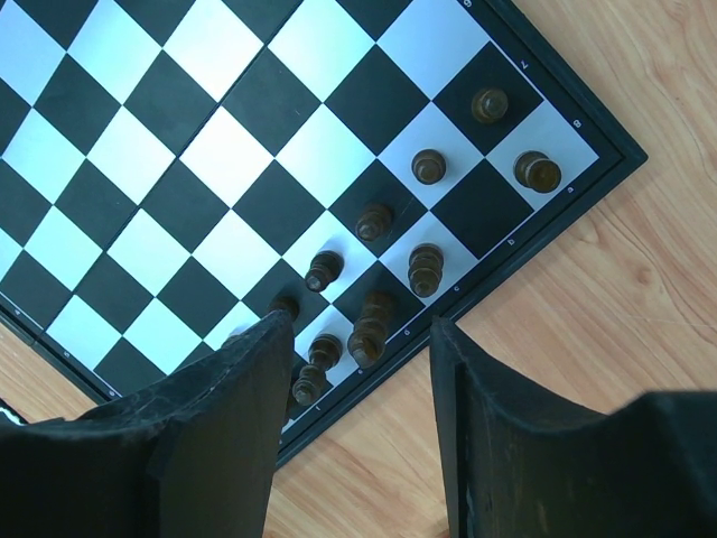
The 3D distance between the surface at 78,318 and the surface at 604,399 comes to 0.31 meters.
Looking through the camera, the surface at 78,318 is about 0.29 meters away.
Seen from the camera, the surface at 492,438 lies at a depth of 0.06 meters.
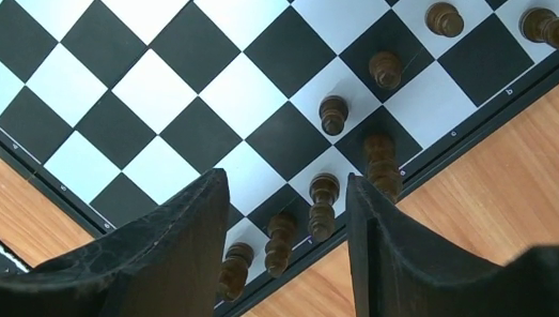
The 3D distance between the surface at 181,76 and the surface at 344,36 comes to 0.09 meters.
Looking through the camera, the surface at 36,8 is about 0.25 meters away.
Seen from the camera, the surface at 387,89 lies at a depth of 0.21 meters.
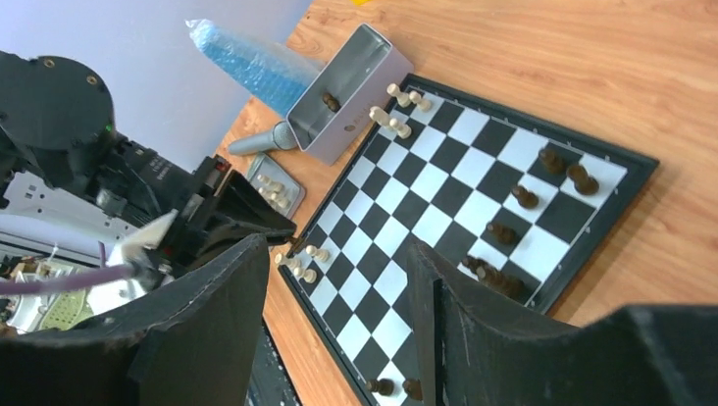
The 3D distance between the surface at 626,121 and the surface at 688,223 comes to 0.10 meters.
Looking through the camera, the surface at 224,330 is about 0.10 meters away.
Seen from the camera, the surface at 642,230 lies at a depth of 0.32 meters.
